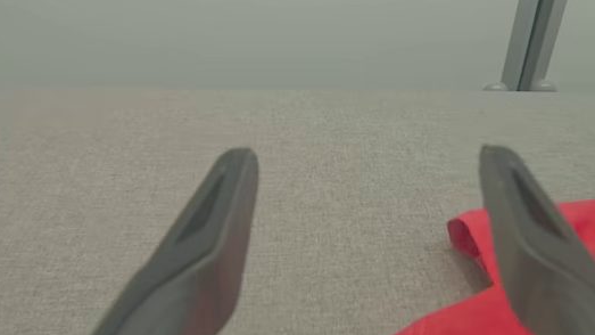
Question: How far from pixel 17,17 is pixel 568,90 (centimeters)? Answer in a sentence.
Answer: The straight-line distance between pixel 568,90 and pixel 17,17 is 71.3 cm.

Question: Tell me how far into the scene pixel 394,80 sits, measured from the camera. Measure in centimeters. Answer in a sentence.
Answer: Relative to the camera, pixel 394,80 sits at a depth of 73.6 cm.

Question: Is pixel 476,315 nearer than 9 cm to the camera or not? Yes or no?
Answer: no

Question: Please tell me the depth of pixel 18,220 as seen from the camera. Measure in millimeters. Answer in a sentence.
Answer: From the viewpoint of this photo, pixel 18,220 is 300 mm away.

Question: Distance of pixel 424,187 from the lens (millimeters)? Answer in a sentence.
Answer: In this image, the depth of pixel 424,187 is roughly 317 mm.

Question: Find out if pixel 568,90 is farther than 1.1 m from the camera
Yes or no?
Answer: no

